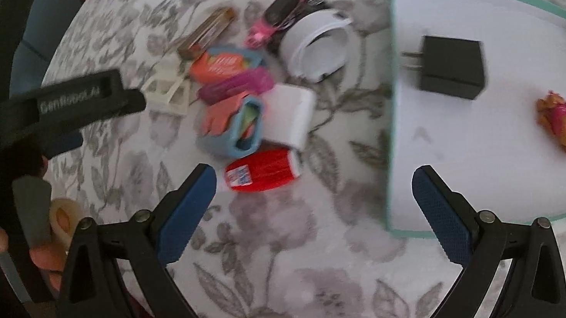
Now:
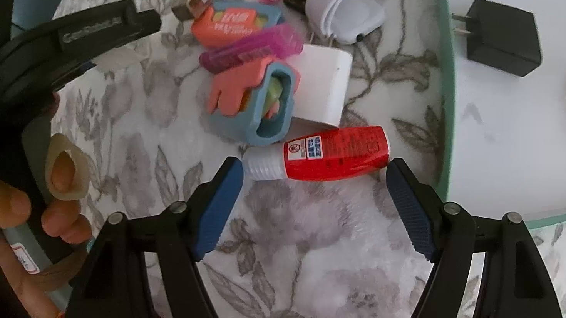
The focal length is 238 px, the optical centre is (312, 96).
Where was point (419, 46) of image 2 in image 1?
[375, 81]
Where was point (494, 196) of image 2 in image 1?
hidden
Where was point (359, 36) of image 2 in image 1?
[323, 75]
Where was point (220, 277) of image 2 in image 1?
[207, 275]
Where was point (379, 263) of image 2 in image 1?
[340, 264]
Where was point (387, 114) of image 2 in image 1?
[345, 138]
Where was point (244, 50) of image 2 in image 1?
[231, 87]
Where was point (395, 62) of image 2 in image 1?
[353, 96]
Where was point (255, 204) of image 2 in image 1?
[237, 210]
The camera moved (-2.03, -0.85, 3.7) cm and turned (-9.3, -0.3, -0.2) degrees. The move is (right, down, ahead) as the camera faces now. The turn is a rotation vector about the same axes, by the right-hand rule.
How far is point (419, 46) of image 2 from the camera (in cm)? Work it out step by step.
Match in image 1: (375, 81)
Lens distortion: too large to triangulate
Depth by eye ≈ 14.7 cm
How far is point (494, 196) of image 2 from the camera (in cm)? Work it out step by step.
Match in image 1: hidden, so can't triangulate
Depth by eye ≈ 11.1 cm
